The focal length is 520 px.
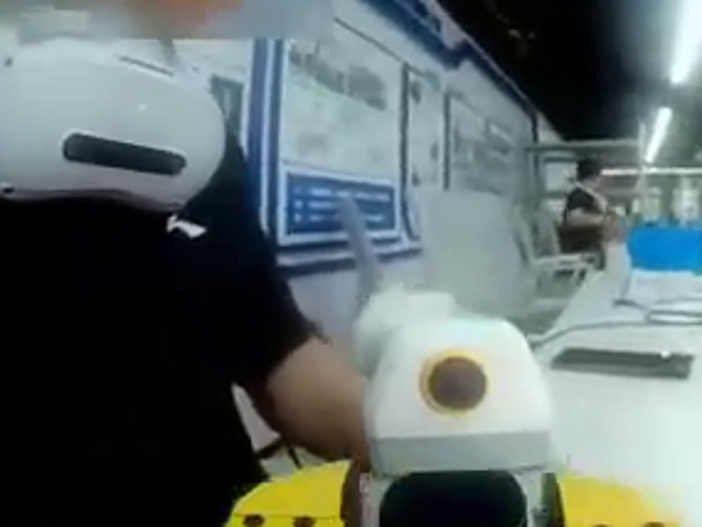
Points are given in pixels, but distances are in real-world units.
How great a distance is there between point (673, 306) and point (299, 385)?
29.10 inches

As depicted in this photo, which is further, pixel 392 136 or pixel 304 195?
pixel 392 136

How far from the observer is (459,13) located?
133.98 inches

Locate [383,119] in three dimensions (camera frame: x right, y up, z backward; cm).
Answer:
(15.1, 73.6, -260.4)

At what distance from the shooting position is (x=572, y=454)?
14.38 inches

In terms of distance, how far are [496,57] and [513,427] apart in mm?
4575

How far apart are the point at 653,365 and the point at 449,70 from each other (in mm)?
3189

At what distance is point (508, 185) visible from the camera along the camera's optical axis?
4.551m

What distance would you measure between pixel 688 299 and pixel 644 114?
15.627 feet

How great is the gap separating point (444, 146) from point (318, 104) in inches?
55.09

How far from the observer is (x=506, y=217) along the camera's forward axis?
5.046 feet

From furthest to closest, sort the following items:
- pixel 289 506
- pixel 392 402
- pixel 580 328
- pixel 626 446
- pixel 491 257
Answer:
pixel 491 257 > pixel 580 328 > pixel 626 446 > pixel 392 402 > pixel 289 506

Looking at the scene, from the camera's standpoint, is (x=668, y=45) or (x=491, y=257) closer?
(x=491, y=257)

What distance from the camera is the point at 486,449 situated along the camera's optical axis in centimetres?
19.2

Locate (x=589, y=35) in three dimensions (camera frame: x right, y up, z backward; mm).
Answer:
(1936, 1920, -3721)

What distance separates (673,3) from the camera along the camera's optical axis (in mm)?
2861

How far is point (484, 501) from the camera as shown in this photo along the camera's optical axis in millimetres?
86

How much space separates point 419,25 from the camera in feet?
9.602

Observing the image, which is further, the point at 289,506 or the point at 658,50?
the point at 658,50

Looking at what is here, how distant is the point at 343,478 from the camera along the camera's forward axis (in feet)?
0.325

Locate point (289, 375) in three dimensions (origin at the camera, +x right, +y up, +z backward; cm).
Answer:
(-5.7, -10.0, -46.0)

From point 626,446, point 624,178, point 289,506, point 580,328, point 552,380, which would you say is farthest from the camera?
point 624,178

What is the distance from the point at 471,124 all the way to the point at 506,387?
12.560 ft
